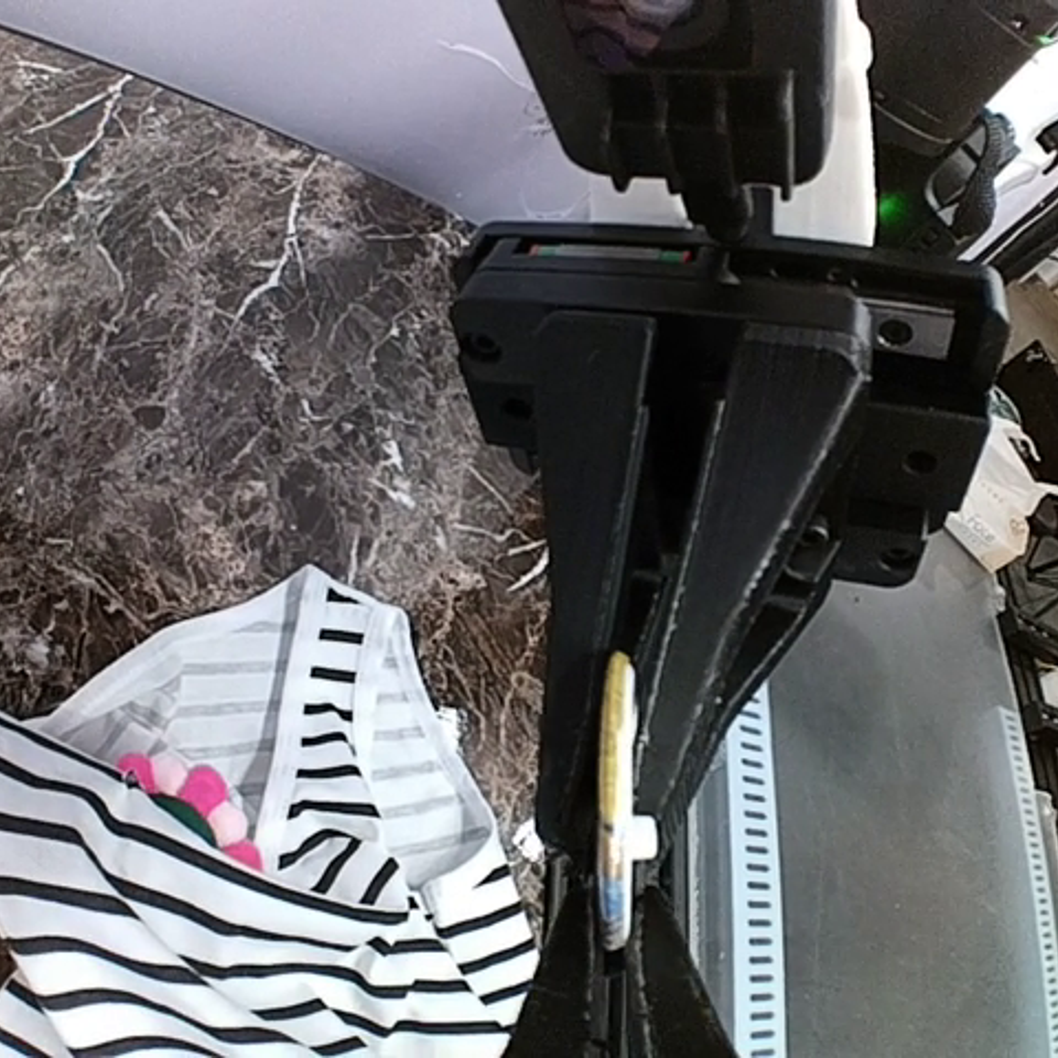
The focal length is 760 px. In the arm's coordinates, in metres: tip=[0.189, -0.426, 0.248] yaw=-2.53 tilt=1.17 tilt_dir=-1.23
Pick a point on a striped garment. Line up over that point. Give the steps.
Striped garment: pixel (378, 937)
Where the gripper would land: (307, 975)
Gap right in the picture ≈ 0.024 m
Gap up in the picture ≈ 0.019 m
Picture right, in the arm's axes = (cos(yaw), sin(yaw)) = (cos(-2.53), sin(-2.53)) = (-0.819, -0.574)
Picture up, in the arm's axes = (-sin(yaw), cos(yaw)) = (0.574, -0.819)
Move = gap right * picture right + gap up * picture up = 0.024 * (-0.819, -0.574) + 0.019 * (0.574, -0.819) = (-0.009, -0.029) m
Goal = tip + move = (0.189, -0.426) + (-0.009, -0.029) = (0.180, -0.455) m
Distance to move = sqrt((-0.009)^2 + (-0.029)^2) = 0.030 m
Lined up to begin with (within 0.02 m)? 0.030 >= 0.02, so no
